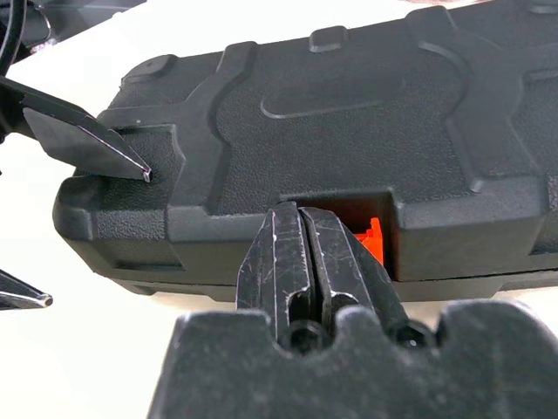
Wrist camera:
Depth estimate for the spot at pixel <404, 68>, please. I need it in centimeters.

14.4 centimeters

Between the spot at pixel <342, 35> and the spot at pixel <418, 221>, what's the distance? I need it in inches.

4.5 inches

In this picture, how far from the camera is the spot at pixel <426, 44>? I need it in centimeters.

15.2 centimeters

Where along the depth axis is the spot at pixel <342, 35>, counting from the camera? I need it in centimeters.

16.9 centimeters

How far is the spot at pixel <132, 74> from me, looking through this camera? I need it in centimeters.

19.1 centimeters

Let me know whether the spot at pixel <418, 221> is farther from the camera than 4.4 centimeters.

yes

